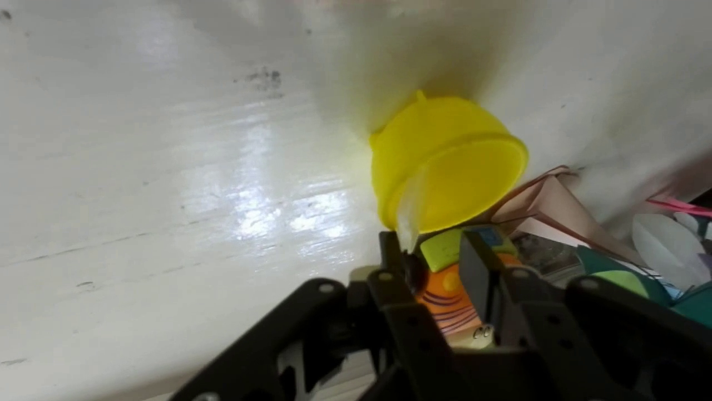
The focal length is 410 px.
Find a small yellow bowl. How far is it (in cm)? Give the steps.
Pixel: (423, 131)
Opposite edges: (380, 220), (491, 114)
Size in the image = sqrt((491 - 380)^2 + (220 - 114)^2) = 153 px
Real size: about 5.2 cm
Depth = focal length * real size / size in the image = 410 * 5.2 / 153 = 13.9 cm
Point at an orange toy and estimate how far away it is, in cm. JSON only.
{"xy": [448, 283], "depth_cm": 24.9}
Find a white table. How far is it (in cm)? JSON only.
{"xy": [167, 127], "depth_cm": 12.7}
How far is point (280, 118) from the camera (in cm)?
13.8
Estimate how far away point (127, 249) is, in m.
0.17
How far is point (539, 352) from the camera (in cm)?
8.7
